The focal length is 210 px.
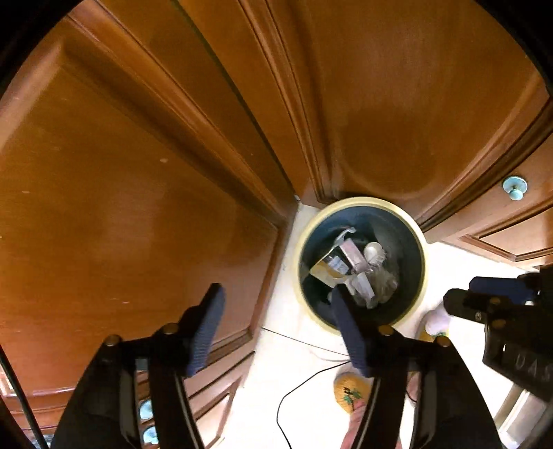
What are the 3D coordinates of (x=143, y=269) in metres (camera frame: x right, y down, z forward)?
(-0.109, 0.029, 0.150)

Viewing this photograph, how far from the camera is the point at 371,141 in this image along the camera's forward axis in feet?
0.718

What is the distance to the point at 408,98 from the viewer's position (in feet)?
0.434

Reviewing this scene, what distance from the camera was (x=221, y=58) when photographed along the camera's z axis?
136mm

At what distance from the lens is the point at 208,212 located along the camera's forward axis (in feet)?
0.742

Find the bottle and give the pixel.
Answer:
(437,318)

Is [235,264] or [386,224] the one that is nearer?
[235,264]

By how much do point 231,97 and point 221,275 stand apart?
0.730 feet

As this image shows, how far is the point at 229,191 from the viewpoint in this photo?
0.833 ft

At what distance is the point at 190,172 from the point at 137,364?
0.166m

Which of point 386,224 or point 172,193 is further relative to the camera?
point 386,224

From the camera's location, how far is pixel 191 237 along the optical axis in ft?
0.687

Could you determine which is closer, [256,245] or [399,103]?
[399,103]

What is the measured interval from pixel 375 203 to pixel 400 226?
71 mm

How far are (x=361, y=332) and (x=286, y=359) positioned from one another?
1.852 ft

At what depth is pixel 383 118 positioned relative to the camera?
0.572 feet

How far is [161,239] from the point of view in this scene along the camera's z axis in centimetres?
16.7

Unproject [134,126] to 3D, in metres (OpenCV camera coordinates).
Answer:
(-0.097, -0.074, 0.110)
